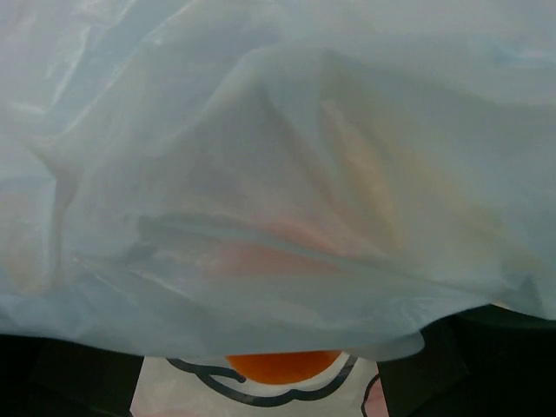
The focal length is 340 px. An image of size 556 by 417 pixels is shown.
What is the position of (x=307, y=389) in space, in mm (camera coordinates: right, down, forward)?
(20, 104, 200)

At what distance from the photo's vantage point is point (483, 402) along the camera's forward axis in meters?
0.064

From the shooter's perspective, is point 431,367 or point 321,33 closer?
point 431,367

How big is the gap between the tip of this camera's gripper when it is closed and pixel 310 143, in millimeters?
73

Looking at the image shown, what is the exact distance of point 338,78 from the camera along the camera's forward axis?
199mm

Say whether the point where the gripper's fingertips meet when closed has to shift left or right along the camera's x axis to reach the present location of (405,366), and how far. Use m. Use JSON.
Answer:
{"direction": "right", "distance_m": 0.042}

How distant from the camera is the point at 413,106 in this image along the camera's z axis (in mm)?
203

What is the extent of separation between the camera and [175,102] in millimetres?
193

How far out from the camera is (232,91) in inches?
7.63

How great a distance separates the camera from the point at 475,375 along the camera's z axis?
0.204 ft

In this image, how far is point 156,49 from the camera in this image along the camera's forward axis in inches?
7.76

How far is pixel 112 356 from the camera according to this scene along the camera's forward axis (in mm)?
102

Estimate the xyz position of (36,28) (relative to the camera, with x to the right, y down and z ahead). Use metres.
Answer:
(-0.135, -0.106, 0.191)

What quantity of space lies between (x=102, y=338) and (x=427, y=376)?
0.087 m

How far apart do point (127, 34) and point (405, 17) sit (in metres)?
0.167

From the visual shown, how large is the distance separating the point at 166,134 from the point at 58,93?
0.072 meters

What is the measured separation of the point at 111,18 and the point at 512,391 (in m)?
0.237

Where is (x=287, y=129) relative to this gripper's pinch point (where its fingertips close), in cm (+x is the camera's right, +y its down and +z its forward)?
(1.3, -6.5, 4.1)

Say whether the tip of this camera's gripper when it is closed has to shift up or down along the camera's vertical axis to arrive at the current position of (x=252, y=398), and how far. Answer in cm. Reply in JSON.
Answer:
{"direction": "down", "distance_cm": 9.2}

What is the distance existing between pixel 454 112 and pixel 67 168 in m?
0.227

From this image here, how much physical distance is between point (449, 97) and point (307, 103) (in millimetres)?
89

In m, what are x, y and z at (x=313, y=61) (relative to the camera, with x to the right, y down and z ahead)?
(0.023, -0.089, 0.197)

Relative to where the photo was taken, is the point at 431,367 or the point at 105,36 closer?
the point at 431,367

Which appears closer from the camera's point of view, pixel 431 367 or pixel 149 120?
pixel 431 367

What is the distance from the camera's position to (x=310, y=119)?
193 mm
